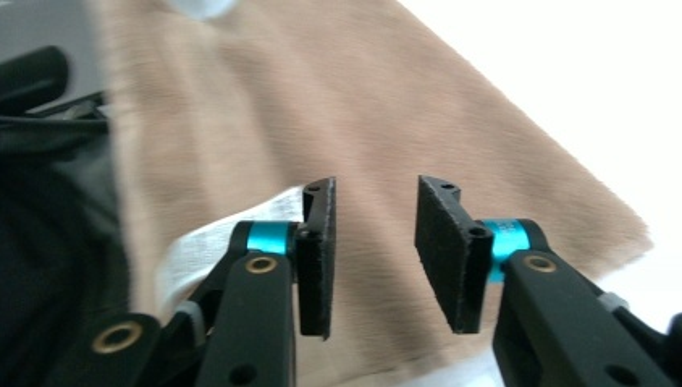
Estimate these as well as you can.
Which is farther out, the point at (x=543, y=101) or the point at (x=357, y=225)?
The farther one is the point at (x=543, y=101).
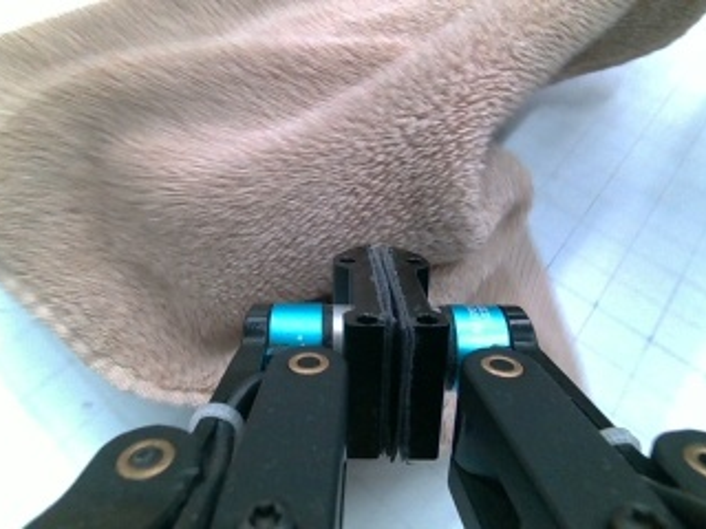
Which is farther out, the point at (x=290, y=115) or the point at (x=296, y=239)?
The farther one is the point at (x=290, y=115).
